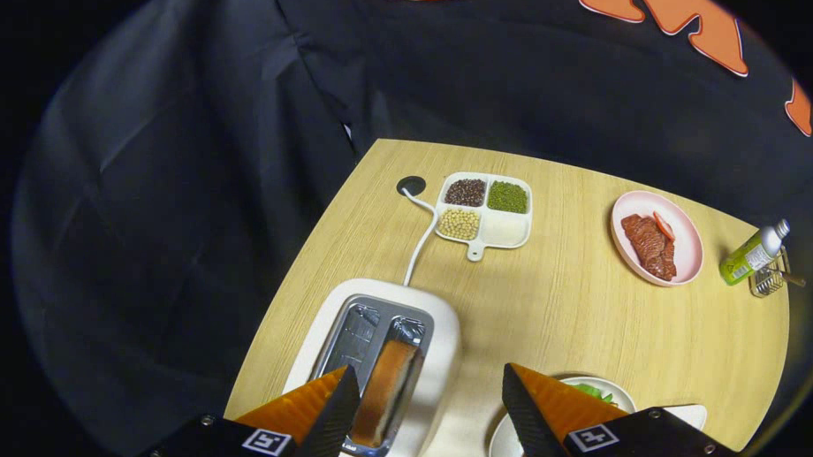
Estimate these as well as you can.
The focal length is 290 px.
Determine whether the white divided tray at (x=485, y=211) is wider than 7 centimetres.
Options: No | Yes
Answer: Yes
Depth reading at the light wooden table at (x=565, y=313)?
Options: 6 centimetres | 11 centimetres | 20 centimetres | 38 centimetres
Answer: 38 centimetres
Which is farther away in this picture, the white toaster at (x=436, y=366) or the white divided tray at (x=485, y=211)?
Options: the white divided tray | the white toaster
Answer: the white divided tray
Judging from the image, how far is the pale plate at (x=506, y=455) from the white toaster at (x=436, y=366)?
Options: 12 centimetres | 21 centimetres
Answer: 21 centimetres
